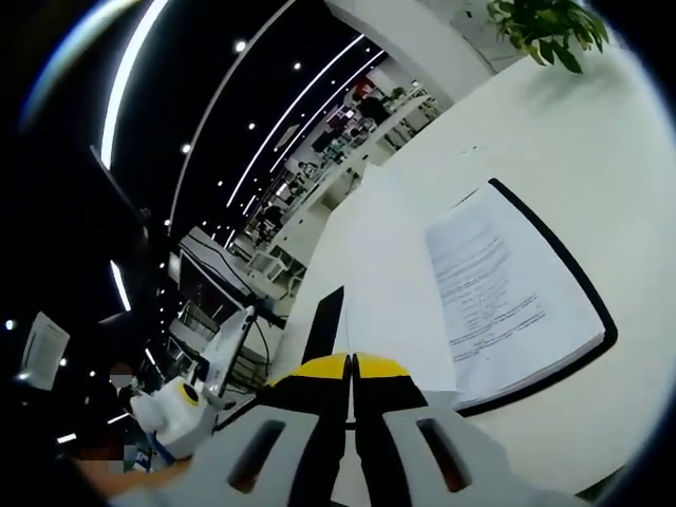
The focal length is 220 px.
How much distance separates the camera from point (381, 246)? The range from the camera to point (381, 246) is 495 mm.
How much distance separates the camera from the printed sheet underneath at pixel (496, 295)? The range from the camera to the printed sheet underneath at pixel (496, 295) is 189 mm.
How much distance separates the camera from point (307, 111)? The range from the camera to point (307, 111) is 5437 mm.
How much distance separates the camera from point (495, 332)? The range from the camera to point (495, 332) is 166 mm.
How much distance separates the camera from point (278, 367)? The range from the camera to point (278, 367) is 513 mm.
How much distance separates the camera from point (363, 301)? The range from the camera to point (363, 301) is 400 mm.
